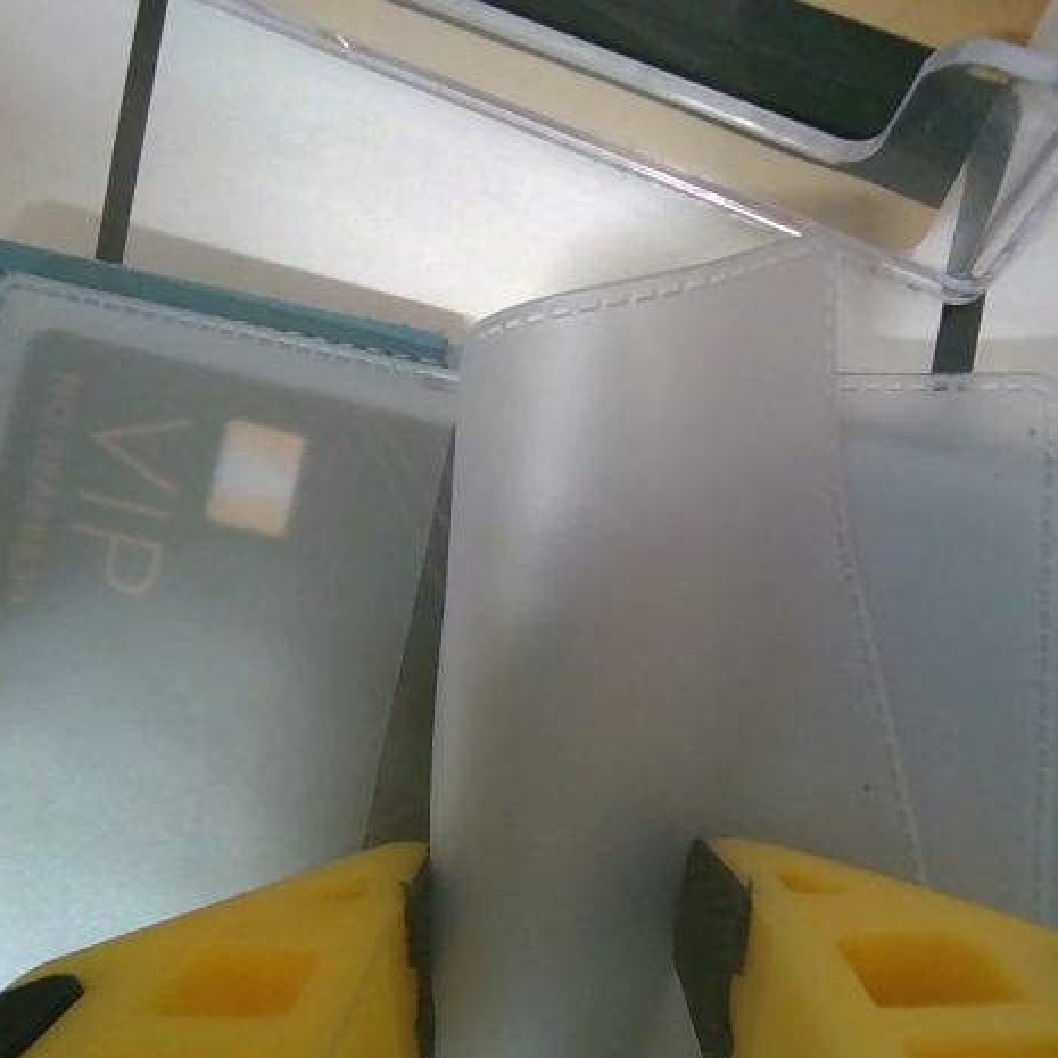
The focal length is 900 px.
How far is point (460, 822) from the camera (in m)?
0.086
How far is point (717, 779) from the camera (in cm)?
8.4
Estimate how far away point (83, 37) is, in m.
0.111
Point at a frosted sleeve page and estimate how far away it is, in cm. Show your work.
Pixel: (660, 681)
Edge pixels: (443, 671), (875, 663)
Size in pixels = √((875 − 443)² + (671 − 663)²) = 432 px
True size ≈ 4.1 cm
Distance = focal length × true size / size in pixels = 900 × 4.1 / 432 = 8.5 cm
